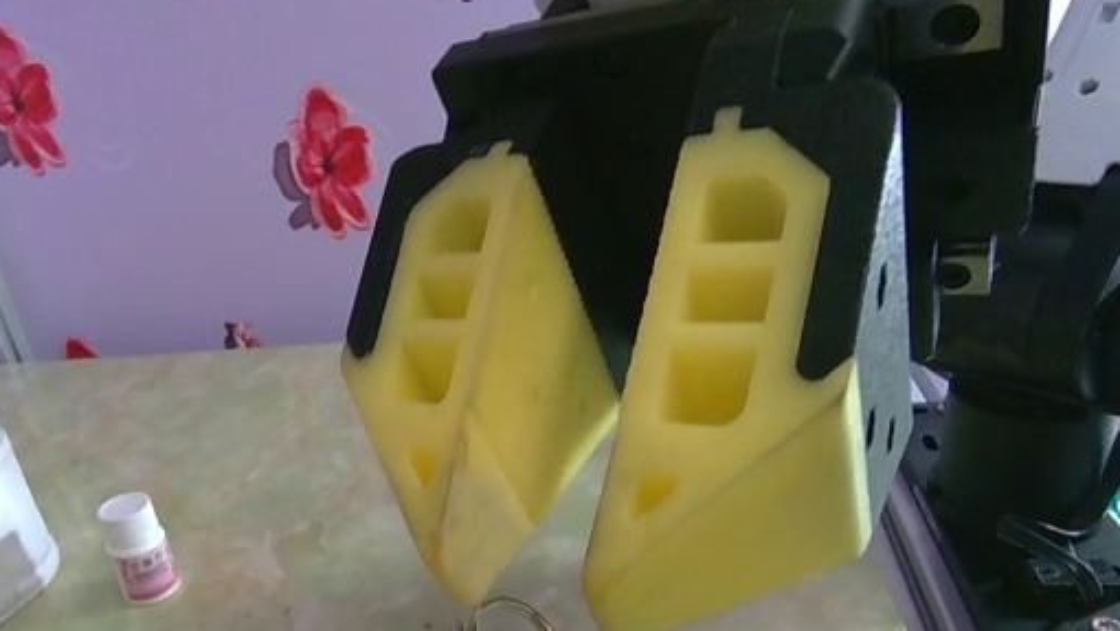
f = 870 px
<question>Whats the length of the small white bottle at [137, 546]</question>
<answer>~2 inches</answer>
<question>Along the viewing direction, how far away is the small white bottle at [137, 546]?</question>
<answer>~16 inches</answer>
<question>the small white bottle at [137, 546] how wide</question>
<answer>~1 inch</answer>
